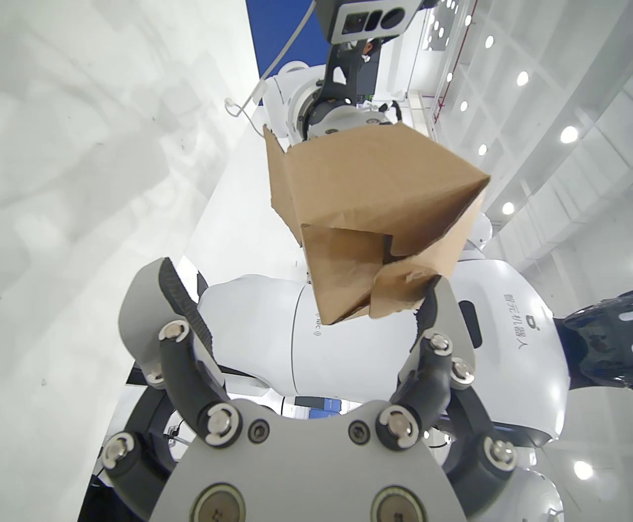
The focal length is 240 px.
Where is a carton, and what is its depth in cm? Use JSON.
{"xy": [376, 197], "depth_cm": 8.8}
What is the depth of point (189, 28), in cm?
28.8
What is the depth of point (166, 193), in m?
0.288
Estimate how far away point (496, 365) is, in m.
0.289
